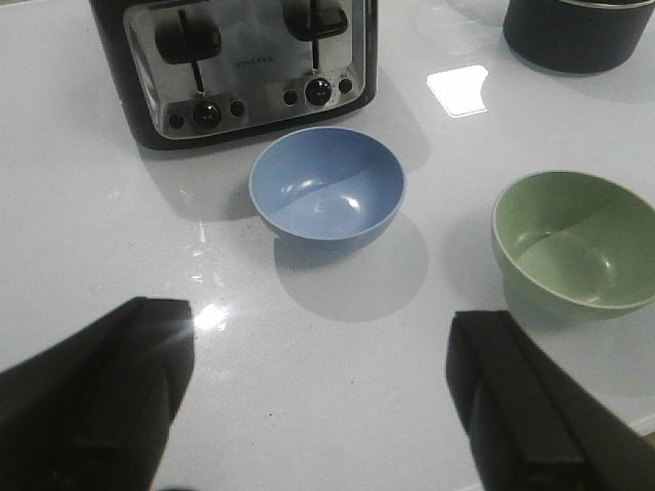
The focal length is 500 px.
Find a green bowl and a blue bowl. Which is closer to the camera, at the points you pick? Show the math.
Green bowl: at (574, 235), depth ~ 43.6 cm
Blue bowl: at (325, 184), depth ~ 49.1 cm
Depths: 43.6 < 49.1
Closer to the camera: green bowl
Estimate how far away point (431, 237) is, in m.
0.46
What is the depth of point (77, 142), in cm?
55.0
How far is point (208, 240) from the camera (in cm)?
46.1
